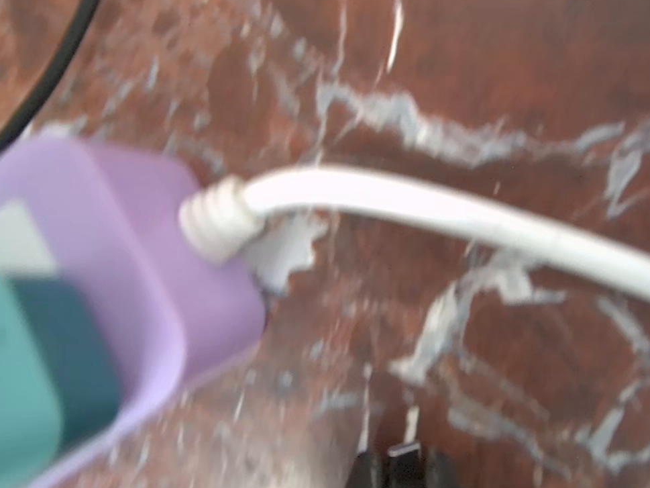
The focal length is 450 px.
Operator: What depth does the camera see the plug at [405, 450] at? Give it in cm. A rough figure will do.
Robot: Approximately 10 cm.
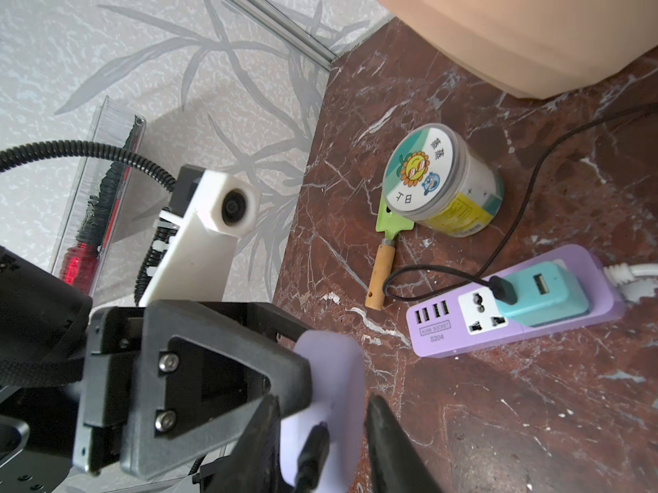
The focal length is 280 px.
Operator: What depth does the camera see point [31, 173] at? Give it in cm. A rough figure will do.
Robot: Approximately 44 cm.
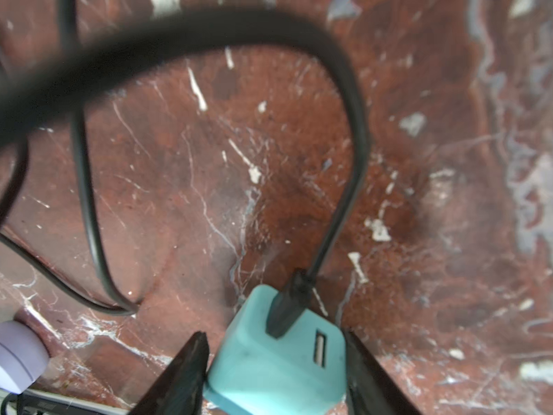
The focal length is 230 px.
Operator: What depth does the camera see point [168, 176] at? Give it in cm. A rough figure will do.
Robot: Approximately 8 cm.
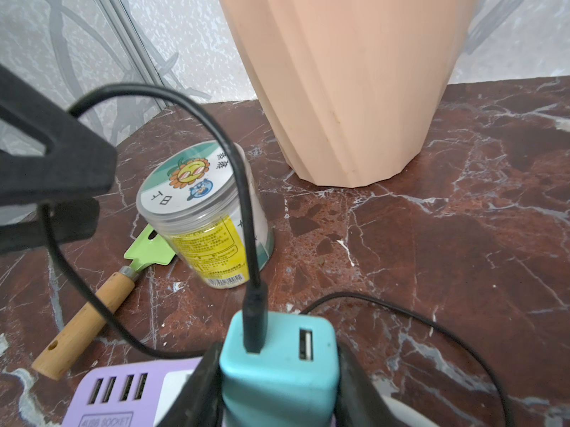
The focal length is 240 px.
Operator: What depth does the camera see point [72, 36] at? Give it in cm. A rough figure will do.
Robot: Approximately 45 cm.
